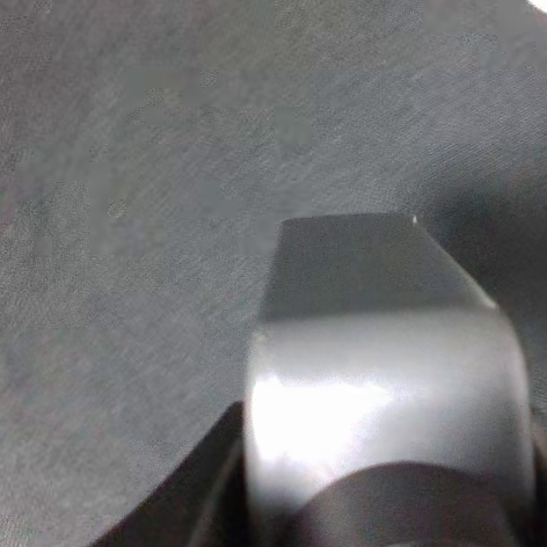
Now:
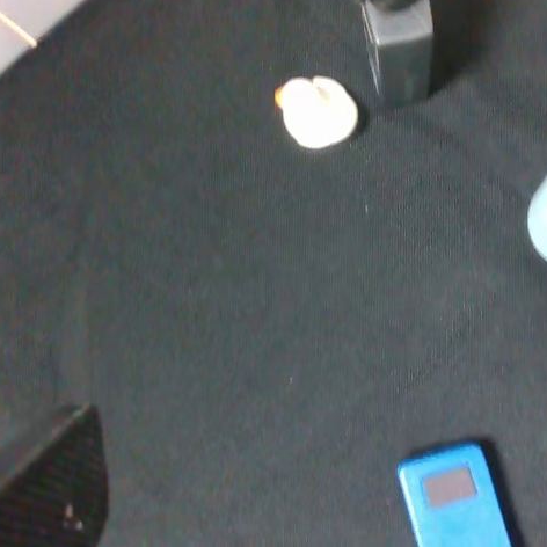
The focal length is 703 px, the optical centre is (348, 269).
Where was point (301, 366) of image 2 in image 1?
hidden
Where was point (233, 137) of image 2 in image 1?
out of view
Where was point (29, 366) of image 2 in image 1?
[16, 200]
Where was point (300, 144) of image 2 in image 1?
[533, 6]
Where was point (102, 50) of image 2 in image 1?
out of view
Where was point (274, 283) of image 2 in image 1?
[416, 199]
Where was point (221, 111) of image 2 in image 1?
out of view
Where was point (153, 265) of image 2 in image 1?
[248, 112]
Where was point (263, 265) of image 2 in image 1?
[410, 169]
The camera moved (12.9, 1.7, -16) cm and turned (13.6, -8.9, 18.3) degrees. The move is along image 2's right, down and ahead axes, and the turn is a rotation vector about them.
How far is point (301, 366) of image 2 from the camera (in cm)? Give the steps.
Match in image 1: hidden, so can't triangulate
Estimated depth: about 46.1 cm
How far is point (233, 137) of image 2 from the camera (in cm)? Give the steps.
Match in image 1: out of view, so can't triangulate
Estimated depth: about 48.4 cm
